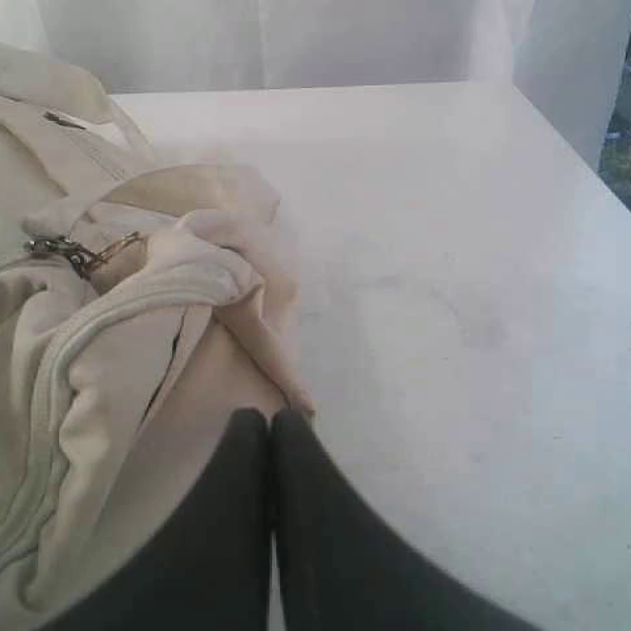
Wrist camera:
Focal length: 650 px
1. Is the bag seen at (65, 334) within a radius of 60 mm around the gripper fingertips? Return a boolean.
False
